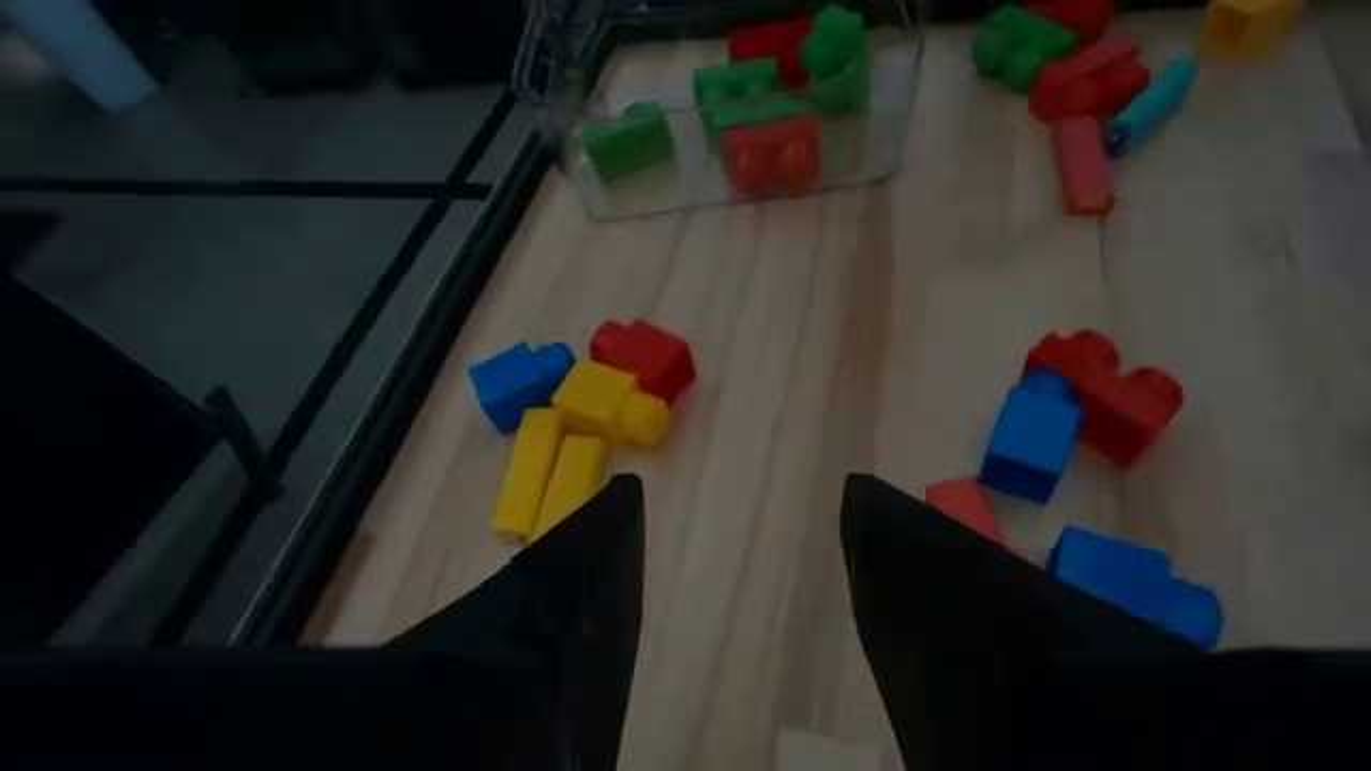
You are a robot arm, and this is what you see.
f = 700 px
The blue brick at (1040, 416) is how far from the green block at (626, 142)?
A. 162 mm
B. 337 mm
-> B.
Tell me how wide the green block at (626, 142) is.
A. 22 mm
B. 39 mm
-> B.
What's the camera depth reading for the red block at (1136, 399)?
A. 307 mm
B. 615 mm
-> A.
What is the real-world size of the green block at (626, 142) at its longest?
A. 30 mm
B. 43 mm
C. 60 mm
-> C.
